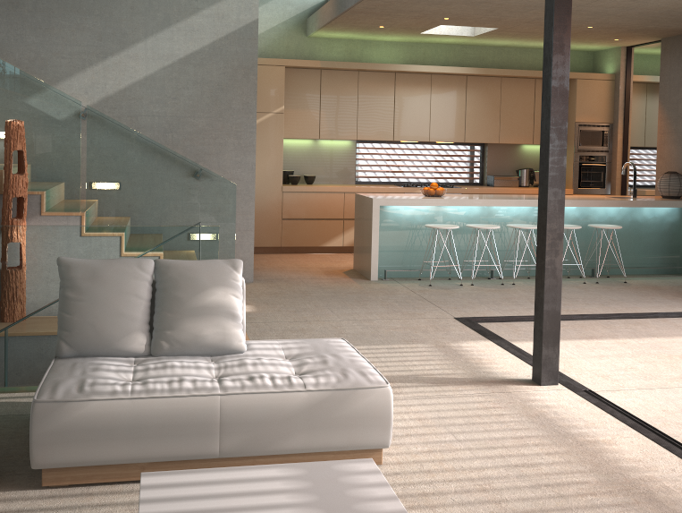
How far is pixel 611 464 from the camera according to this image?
3.92 metres

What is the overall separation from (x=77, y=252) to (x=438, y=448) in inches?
91.6

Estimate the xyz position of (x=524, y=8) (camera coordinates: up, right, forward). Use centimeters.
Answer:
(260, 193, 812)

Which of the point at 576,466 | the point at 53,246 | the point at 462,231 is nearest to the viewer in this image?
the point at 576,466

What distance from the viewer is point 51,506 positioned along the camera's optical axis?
10.9 feet

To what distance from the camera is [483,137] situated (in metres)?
11.1

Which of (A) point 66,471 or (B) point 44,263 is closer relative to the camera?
(A) point 66,471

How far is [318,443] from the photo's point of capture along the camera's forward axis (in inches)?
144

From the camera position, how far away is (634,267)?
372 inches

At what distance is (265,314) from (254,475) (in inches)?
152

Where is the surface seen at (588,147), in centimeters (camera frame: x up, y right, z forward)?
(157, 355, 1129)

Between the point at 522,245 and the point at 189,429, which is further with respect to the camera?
the point at 522,245

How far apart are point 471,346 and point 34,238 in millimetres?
3204

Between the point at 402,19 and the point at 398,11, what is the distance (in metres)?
0.57

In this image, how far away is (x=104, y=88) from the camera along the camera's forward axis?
7.78 meters

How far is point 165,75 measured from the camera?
311 inches

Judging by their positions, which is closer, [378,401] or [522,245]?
[378,401]

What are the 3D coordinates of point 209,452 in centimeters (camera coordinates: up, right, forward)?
(-85, -58, 356)

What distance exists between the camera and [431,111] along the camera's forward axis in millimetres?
10923

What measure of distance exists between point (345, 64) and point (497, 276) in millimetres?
3463

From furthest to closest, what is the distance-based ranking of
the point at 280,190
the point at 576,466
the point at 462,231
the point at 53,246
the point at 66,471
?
the point at 280,190 > the point at 462,231 > the point at 53,246 > the point at 576,466 > the point at 66,471

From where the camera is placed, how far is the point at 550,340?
508 cm

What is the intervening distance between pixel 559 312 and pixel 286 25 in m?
6.97
